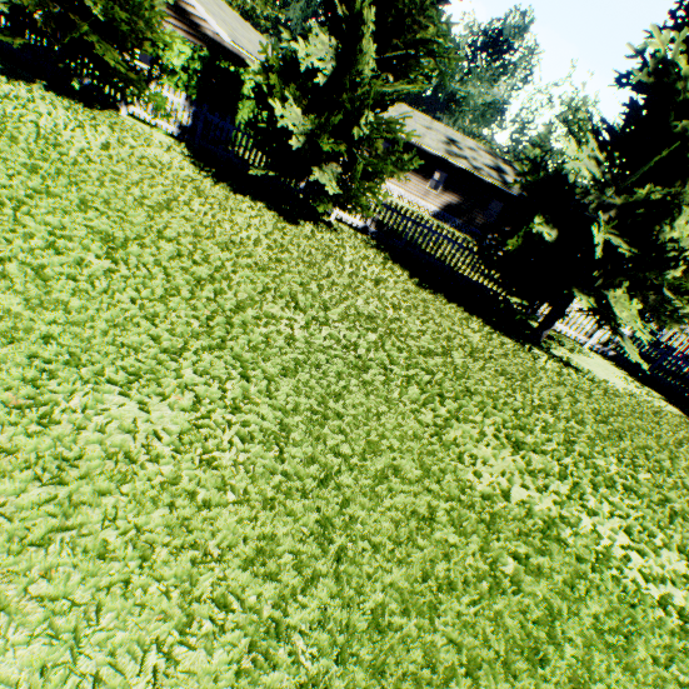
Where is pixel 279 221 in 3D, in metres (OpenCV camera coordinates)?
(-1.59, -2.93, 9.79)

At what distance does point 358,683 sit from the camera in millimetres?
2100

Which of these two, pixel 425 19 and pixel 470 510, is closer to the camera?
pixel 470 510

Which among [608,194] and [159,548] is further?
[608,194]

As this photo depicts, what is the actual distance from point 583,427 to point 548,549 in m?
4.23

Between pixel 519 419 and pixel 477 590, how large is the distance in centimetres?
368

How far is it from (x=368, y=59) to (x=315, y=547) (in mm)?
9424

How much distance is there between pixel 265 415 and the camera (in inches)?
142

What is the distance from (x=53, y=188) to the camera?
5641 mm

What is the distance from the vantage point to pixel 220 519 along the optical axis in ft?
8.29

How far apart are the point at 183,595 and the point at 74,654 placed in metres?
0.51

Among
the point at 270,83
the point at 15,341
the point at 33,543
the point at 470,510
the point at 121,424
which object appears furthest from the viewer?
the point at 270,83

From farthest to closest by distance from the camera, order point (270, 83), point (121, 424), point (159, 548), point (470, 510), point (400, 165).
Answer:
point (400, 165), point (270, 83), point (470, 510), point (121, 424), point (159, 548)

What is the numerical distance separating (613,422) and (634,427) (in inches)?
24.1

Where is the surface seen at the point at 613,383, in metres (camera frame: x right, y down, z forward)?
(7.43, 1.11, 11.33)

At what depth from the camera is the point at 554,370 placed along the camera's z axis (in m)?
9.74

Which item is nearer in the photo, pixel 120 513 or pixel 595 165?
pixel 120 513

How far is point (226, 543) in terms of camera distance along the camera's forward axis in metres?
2.43

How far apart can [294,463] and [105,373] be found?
1686 mm

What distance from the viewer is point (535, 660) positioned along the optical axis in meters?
2.68

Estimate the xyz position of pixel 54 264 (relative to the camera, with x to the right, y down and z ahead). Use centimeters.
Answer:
(-305, -83, 414)

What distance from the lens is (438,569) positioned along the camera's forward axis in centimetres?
299

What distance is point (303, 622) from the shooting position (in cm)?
226
